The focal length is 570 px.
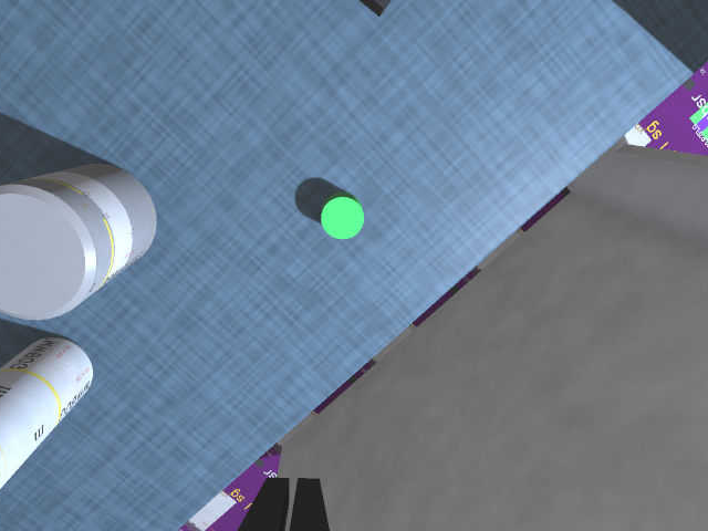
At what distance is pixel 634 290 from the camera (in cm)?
67.9

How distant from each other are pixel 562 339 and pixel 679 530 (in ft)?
1.009

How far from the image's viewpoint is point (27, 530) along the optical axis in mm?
473

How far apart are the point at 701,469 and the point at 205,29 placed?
49.4cm

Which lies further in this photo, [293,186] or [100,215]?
[293,186]

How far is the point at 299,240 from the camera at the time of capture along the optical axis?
409 mm

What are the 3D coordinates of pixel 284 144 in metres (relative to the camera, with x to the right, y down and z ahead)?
(-0.047, -0.083, 0.390)

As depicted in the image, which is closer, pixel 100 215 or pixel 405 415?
pixel 100 215

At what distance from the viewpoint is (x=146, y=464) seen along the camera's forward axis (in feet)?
1.502

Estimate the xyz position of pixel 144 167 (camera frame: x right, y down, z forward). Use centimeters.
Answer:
(-14.5, -6.8, 39.3)

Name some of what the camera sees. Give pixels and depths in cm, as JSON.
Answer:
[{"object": "can", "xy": [52, 238], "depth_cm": 29.3}, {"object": "cylinder", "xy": [342, 216], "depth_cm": 38.3}]

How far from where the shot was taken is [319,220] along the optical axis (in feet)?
1.330

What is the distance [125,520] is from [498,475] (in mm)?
377

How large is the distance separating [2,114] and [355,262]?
0.259 m

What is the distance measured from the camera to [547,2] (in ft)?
1.209

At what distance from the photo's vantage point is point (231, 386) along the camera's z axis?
440 mm

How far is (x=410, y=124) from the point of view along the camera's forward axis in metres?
0.388

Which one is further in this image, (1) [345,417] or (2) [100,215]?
(1) [345,417]
